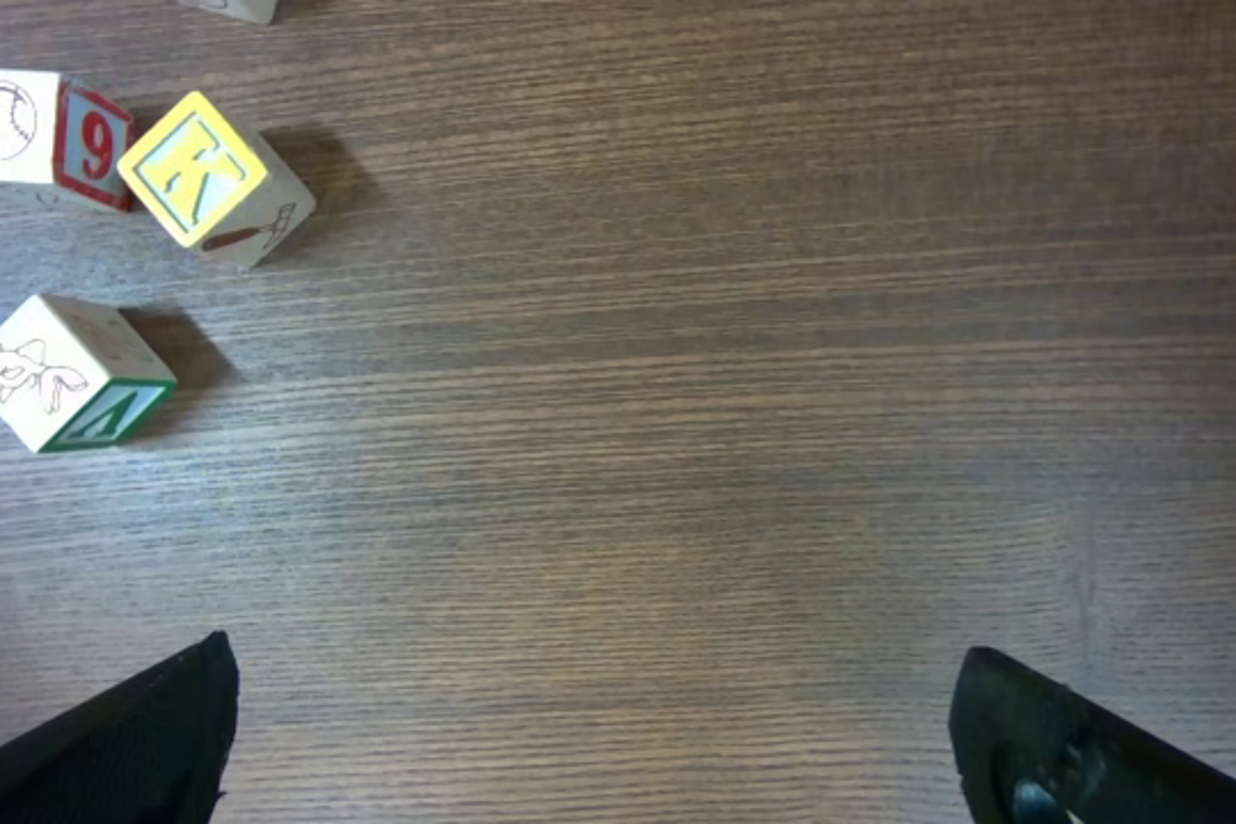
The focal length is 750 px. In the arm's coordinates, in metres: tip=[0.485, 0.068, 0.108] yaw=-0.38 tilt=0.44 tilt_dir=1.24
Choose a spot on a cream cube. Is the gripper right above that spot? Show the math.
Cream cube: pixel (35, 133)
Spot straight below the gripper: (604, 537)
Offset right in the picture ≈ -0.148 m
Offset up in the picture ≈ 0.106 m
Picture right, in the arm's axes = (cos(yaw), sin(yaw)) = (cos(-0.38), sin(-0.38)) = (0.929, -0.371)
Picture up, in the arm's axes = (-sin(yaw), cos(yaw)) = (0.371, 0.929)
Move = offset right × picture right + offset up × picture up = -0.148 × (0.929, -0.371) + 0.106 × (0.371, 0.929) = (-0.098, 0.153) m
Goal = tip + move = (0.485, 0.068) + (-0.098, 0.153) = (0.387, 0.221) m
Length of the move = √((-0.098)² + 0.153²) = 0.182 m
Lined up (within 0.02 m)? 0.182 ≥ 0.02, so no
